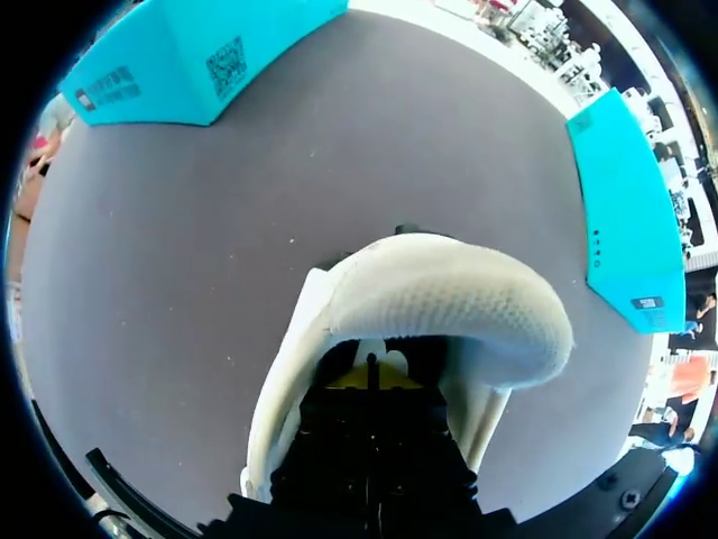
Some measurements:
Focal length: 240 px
- Report the depth value at the spot at (310, 129). Answer in inches. Round it. Leave out the unit.
= 6
- Report the depth value at the spot at (267, 281). Answer in inches. Round it. Leave out the unit.
= 5
- Report the depth value at the spot at (233, 124). Answer in inches. Round it. Leave out the unit.
= 5
- Report the depth value at the spot at (245, 387). Answer in inches. Round it. Leave out the unit.
= 5
- Report the depth value at the spot at (257, 391). Answer in inches. Round it. Leave out the unit.
= 5
- Report the depth value at the spot at (329, 135). Answer in inches. Round it. Leave out the unit.
= 6
- What's the distance to the spot at (282, 323) from the camera position in inches? Round it. Leave out the unit.
= 5
